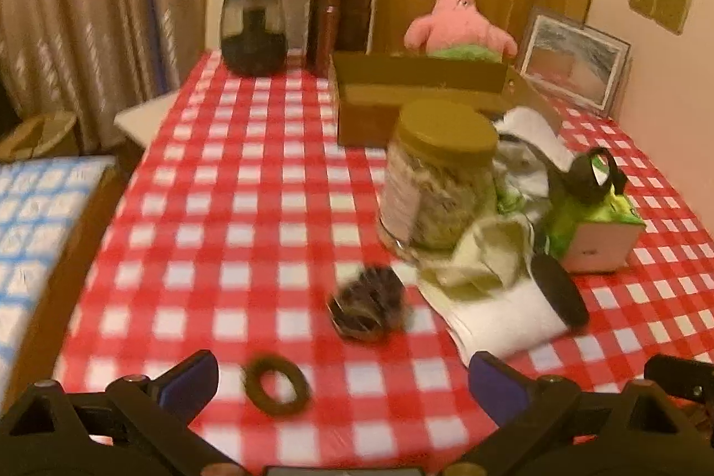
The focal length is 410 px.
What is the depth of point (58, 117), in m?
1.592
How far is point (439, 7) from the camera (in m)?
0.681
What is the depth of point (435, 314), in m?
0.363
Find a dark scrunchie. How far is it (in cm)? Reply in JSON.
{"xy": [368, 307], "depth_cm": 32.4}
